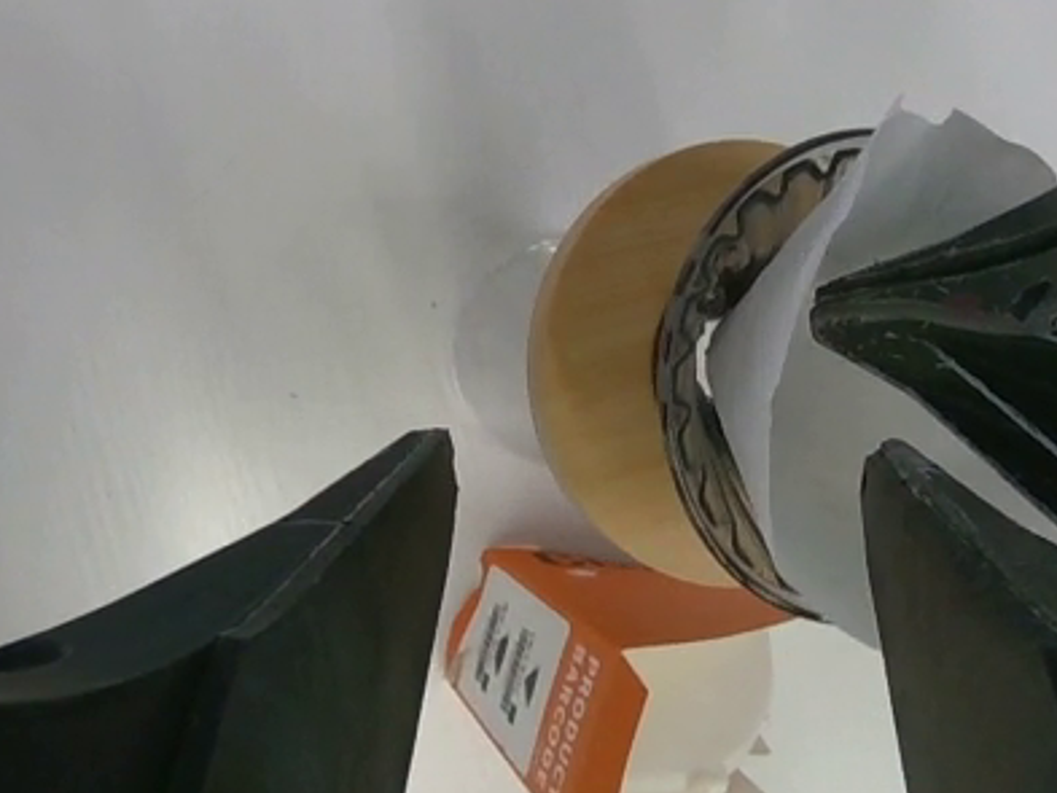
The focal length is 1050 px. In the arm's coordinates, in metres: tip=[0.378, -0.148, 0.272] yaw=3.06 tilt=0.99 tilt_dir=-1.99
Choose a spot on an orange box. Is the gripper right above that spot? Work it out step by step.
Orange box: pixel (539, 641)
Going straight down, the gripper lands at: (352, 411)
Error right in the image ≈ 0.046 m
Error up in the image ≈ -0.070 m
Image right, in the arm's axes = (cos(yaw), sin(yaw)) = (cos(3.06), sin(3.06)) = (-0.997, 0.082)
Image up, in the arm's axes = (-sin(yaw), cos(yaw)) = (-0.082, -0.997)
Move = error right × image right + error up × image up = 0.046 × (-0.997, 0.082) + (-0.070) × (-0.082, -0.997) = (-0.040, 0.074) m
Target = tip + move = (0.378, -0.148) + (-0.040, 0.074) = (0.338, -0.074) m
Length of the move = √((-0.040)² + 0.074²) = 0.084 m
Lined up (within 0.02 m)? 0.084 ≥ 0.02, so no
